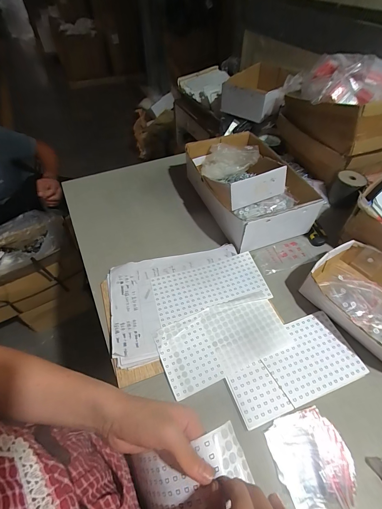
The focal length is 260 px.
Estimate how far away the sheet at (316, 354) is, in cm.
45.8
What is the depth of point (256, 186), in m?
0.61
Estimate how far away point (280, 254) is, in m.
0.60
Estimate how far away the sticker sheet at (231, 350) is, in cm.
47.0
